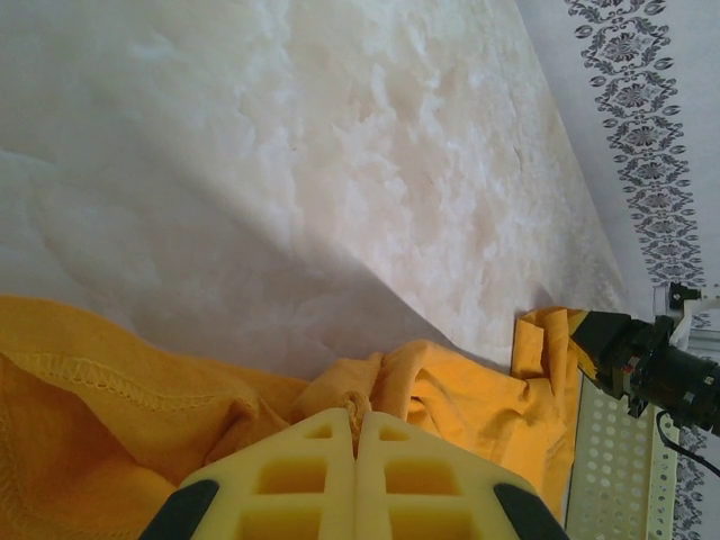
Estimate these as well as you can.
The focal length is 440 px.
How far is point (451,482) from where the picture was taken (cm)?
As far as I can tell, point (451,482) is 6.8 centimeters from the camera.
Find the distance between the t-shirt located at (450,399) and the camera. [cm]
Seen from the camera, the t-shirt located at (450,399) lies at a depth of 31.0 centimeters.
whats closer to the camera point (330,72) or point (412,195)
Between point (330,72) and point (412,195), the lens is nearest to point (330,72).
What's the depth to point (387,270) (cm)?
The depth of point (387,270) is 27.1 centimeters.
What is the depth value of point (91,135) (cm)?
Point (91,135) sits 15.1 centimeters from the camera.
